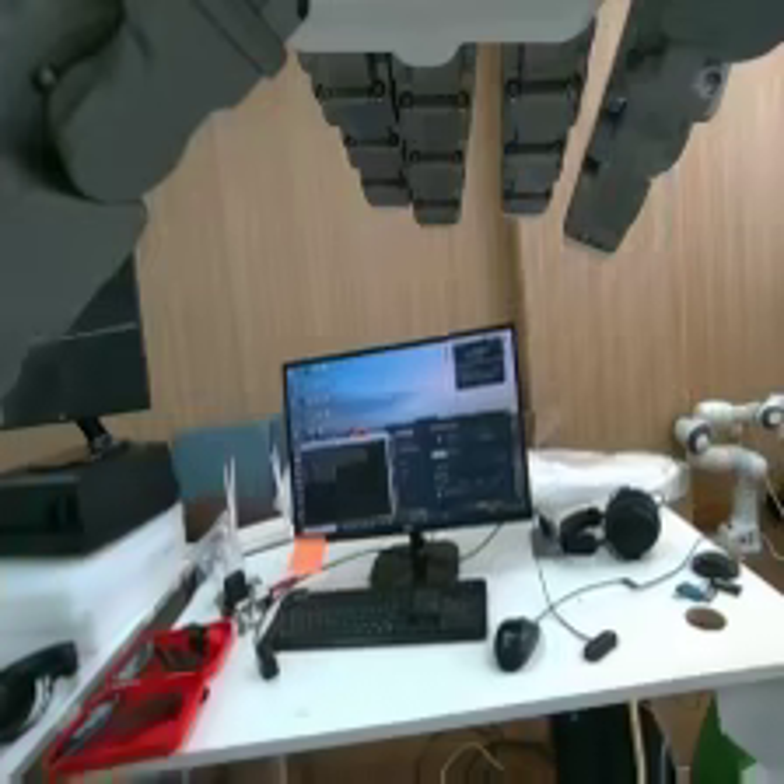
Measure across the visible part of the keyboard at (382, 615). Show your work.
True size ≈ 42.5 cm
Endpoints: (273, 622), (483, 610)
Size in pixels = sqrt((483 - 273)^2 + (622 - 610)^2) = 210 px
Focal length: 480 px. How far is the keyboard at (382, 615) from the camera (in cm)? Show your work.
Distance from the camera = focal length * true size / size in pixels = 480 * 42.5 / 210 = 97.1 cm
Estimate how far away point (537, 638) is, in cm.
80.5
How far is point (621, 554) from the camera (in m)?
1.003
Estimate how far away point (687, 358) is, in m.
2.602
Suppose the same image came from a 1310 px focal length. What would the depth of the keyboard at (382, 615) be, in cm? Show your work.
Distance from the camera = focal length * true size / size in pixels = 1310 * 42.5 / 210 = 265.1 cm
